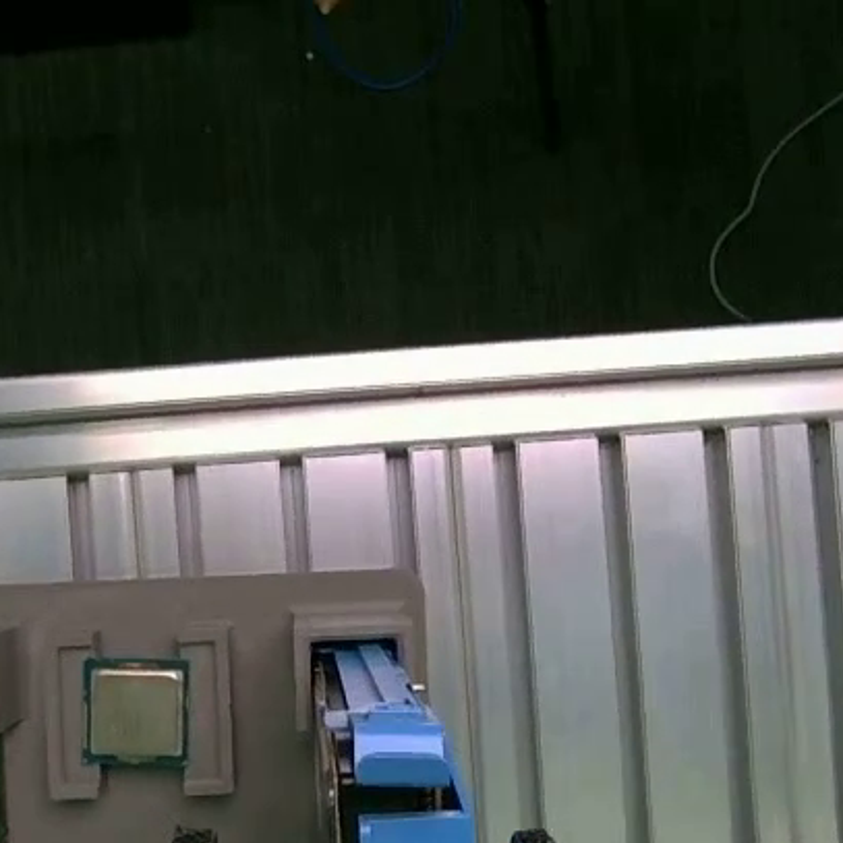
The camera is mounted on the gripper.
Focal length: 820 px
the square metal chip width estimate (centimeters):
4
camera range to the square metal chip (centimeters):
28
